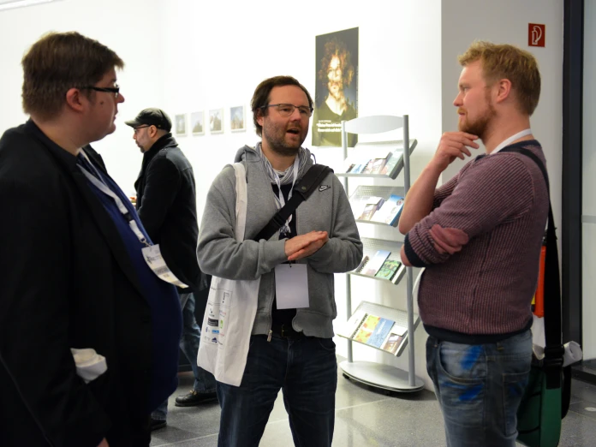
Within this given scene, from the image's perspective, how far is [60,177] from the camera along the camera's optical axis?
1.28 metres

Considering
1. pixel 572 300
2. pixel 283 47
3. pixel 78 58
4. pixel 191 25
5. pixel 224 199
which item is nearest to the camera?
pixel 78 58

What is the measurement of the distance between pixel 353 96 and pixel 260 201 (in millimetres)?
3017

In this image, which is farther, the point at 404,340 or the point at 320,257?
the point at 404,340

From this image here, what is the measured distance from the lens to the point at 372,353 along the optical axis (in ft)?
15.6

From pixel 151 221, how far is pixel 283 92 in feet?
5.08

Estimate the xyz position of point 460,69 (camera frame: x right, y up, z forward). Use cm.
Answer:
(104, 98, 408)

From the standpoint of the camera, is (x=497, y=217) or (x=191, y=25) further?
(x=191, y=25)

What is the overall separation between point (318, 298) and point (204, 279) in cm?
202

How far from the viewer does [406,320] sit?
428 cm

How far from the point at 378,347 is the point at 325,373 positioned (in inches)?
83.9

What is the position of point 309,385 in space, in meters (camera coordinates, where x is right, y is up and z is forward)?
(0.04, -0.53, 2.06)

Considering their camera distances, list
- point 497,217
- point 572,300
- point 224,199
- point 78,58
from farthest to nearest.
point 572,300 → point 224,199 → point 497,217 → point 78,58

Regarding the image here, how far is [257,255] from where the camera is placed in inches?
76.8

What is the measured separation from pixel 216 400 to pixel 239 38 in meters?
4.10

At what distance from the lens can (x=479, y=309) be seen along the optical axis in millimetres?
1636

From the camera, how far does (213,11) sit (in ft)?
24.2

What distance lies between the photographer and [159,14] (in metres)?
8.97

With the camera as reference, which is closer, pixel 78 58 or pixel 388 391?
pixel 78 58

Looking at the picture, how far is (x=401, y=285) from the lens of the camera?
447cm

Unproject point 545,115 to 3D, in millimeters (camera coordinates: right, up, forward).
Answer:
(1697, 742, 4369)

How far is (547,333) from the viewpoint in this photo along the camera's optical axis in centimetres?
184

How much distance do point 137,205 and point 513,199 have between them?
249cm
